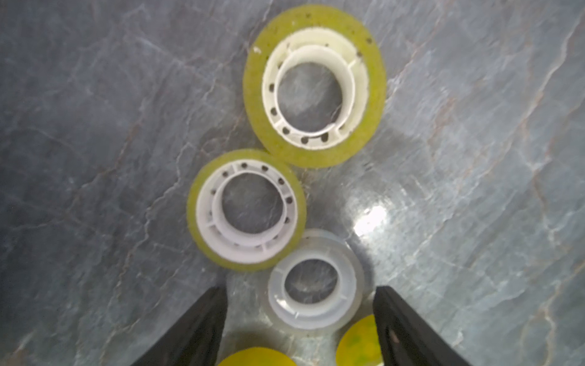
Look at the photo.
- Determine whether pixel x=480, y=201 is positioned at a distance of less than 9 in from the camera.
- Yes
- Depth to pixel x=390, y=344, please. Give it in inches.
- 3.2 in
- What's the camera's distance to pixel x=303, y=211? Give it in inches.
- 3.2 in
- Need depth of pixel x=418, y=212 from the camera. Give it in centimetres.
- 9.7 cm
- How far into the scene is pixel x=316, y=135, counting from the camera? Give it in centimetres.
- 7.6 cm
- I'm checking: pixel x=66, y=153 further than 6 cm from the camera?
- Yes
